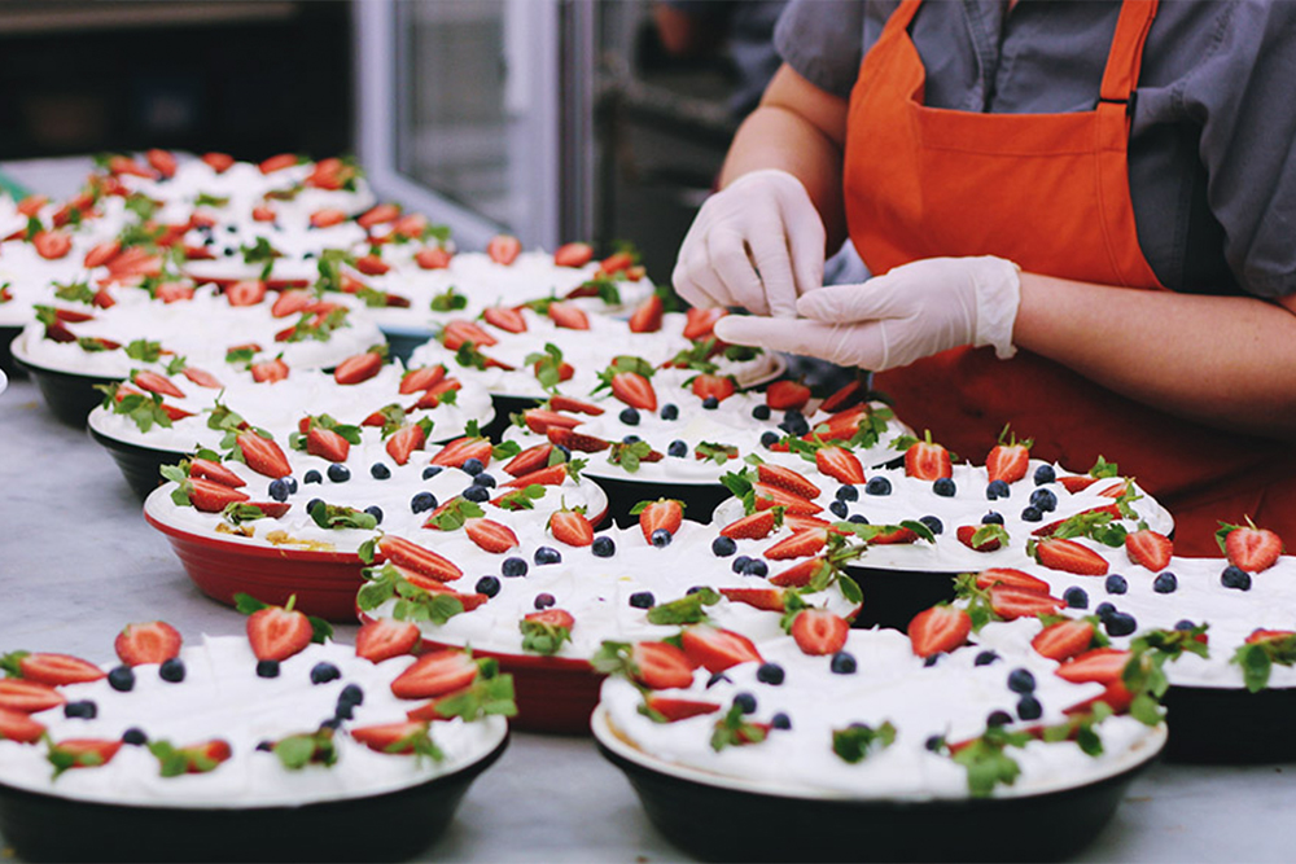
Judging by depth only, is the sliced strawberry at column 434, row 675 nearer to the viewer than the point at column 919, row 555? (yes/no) Yes
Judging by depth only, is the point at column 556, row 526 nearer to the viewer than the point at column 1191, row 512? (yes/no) Yes
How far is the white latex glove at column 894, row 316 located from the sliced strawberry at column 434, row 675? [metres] Around 0.49 metres
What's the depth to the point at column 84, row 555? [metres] Around 1.33 metres
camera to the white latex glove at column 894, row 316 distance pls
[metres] Around 1.43 metres
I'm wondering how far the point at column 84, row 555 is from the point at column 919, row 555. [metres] Around 0.49 metres
